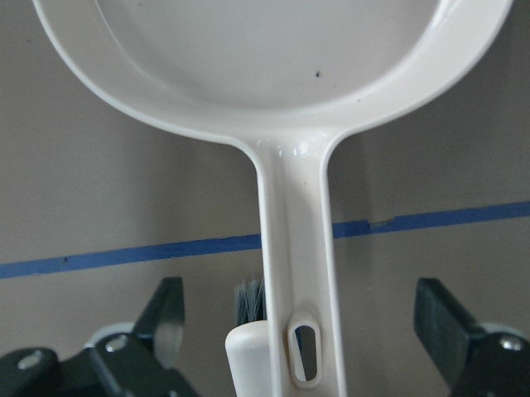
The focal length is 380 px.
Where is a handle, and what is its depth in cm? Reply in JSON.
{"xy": [296, 233], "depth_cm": 16.5}
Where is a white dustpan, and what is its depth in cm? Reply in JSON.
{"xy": [275, 78], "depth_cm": 21.7}
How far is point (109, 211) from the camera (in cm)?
23.1
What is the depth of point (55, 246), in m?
0.23
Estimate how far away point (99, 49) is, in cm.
20.0
